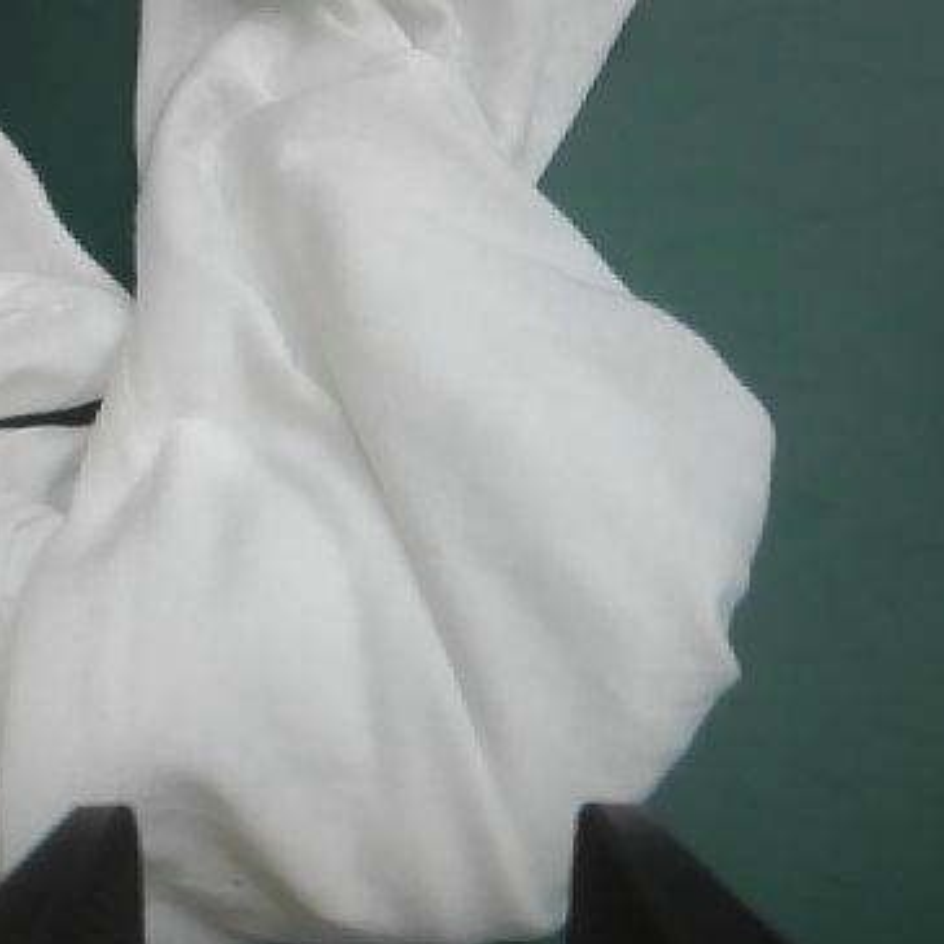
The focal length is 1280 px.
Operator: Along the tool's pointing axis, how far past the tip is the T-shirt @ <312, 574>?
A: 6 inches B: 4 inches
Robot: B: 4 inches
